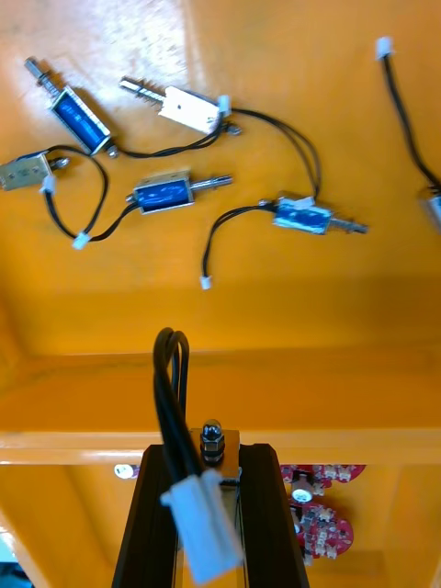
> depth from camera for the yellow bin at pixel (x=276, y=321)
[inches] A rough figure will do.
10
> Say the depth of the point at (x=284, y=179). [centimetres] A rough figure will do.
20
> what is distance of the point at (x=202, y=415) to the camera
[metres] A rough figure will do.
0.21
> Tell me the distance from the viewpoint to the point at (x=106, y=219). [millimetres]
215
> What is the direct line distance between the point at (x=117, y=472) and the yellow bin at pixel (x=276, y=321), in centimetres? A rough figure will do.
18
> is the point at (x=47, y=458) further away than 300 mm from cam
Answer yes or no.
no
